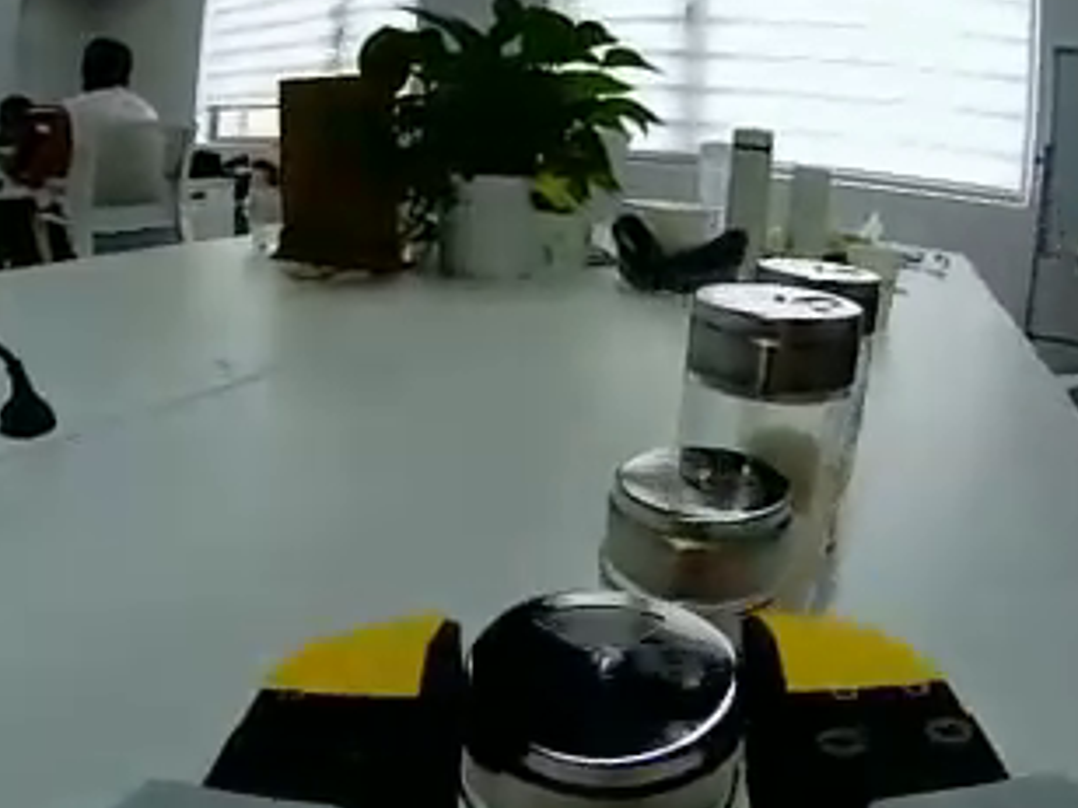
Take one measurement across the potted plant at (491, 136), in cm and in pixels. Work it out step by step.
True span ~ 30.5 cm
Opposite edges: (396, 165), (631, 94)
Span in the image = sqrt((631 - 396)**2 + (165 - 94)**2) = 245 px
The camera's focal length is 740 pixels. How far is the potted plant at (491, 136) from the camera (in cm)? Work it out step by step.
Distance from the camera = focal length * true span / span in the image = 740 * 30.5 / 245 = 92.1 cm
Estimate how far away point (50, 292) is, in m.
0.651
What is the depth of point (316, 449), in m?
0.366
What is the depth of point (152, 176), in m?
2.188
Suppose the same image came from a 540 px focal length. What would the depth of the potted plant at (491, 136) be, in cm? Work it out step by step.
Distance from the camera = focal length * true span / span in the image = 540 * 30.5 / 245 = 67.2 cm
